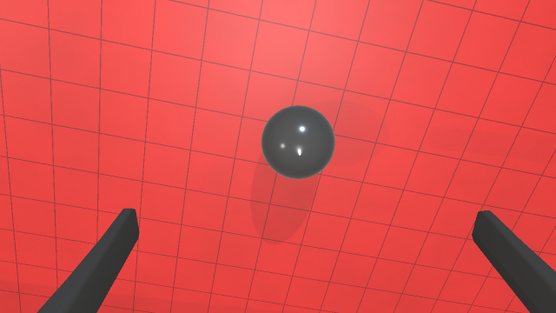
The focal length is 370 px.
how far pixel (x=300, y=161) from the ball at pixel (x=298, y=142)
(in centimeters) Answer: ~1.0 cm
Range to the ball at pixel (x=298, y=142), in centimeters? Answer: Around 18.2 cm.
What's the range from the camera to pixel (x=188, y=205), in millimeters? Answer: 240 mm.
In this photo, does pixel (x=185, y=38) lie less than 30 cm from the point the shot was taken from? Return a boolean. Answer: true
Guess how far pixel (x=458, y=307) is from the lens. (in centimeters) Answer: 27.5 cm, roughly.
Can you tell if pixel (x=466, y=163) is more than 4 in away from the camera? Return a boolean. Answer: true
